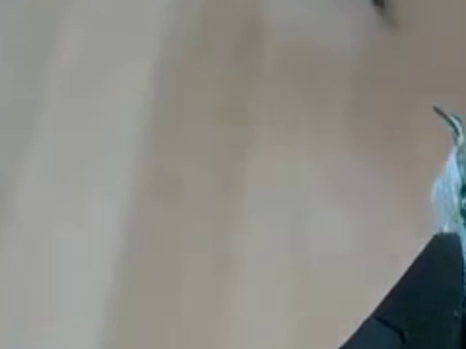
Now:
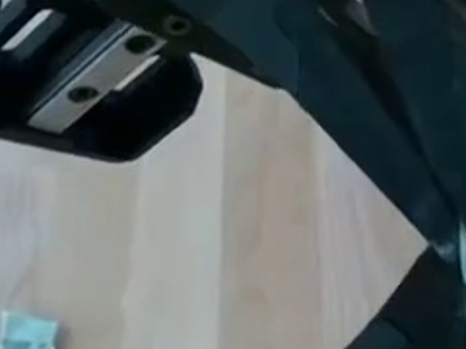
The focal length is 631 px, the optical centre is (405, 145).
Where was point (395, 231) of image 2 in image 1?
[334, 150]
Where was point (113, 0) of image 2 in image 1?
moved
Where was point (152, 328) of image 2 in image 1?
[50, 208]
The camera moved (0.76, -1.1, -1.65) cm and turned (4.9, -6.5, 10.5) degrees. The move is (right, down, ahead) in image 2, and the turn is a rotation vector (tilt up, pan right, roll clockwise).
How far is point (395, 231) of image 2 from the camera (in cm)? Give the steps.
Match in image 1: (334, 150)
Lens distortion: small
Without the rotation = (334, 150) rotated by (-4.9, 6.5, -10.5) degrees = (412, 210)
Parallax in y = 210 - 231 = -21 px
Pixels from centre = 210 - 145 = 65 px
Depth = (focal length * move down - pixels from centre * move ahead) / parallax = (631 * (-1.1) - 65 * (-1.65)) / (-21) = (-694.1 - (-107.25)) / (-21) = -586.85 / (-21) = 27.9 cm
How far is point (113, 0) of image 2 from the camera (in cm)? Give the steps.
Match in image 1: it moved, so can't triangulate
Depth by eye: about 10.8 cm
